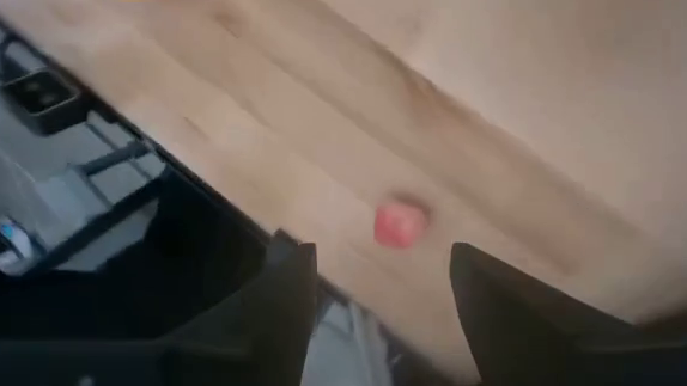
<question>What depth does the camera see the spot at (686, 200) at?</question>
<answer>14.4 cm</answer>
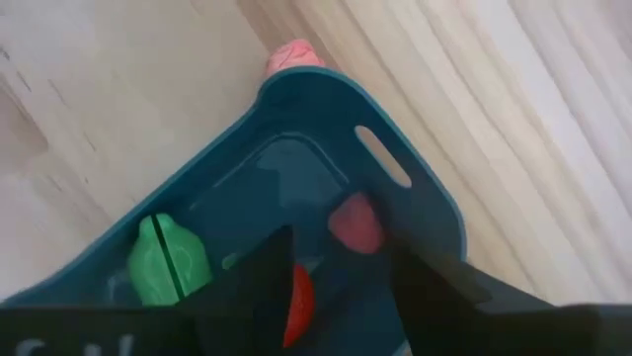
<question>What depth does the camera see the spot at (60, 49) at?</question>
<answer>14.7 cm</answer>
